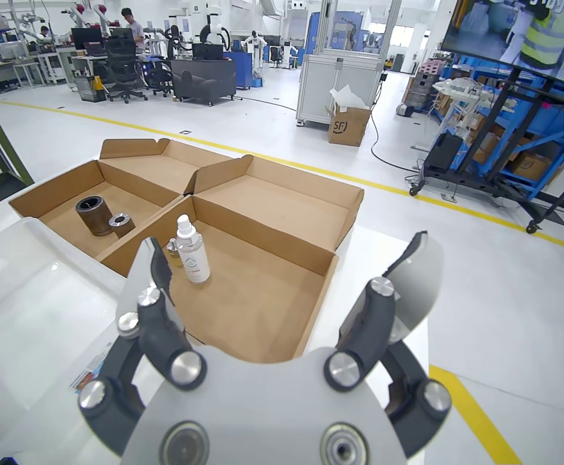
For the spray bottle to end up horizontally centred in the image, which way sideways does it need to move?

right

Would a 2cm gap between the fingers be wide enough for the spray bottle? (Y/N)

N

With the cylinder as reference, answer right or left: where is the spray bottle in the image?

right

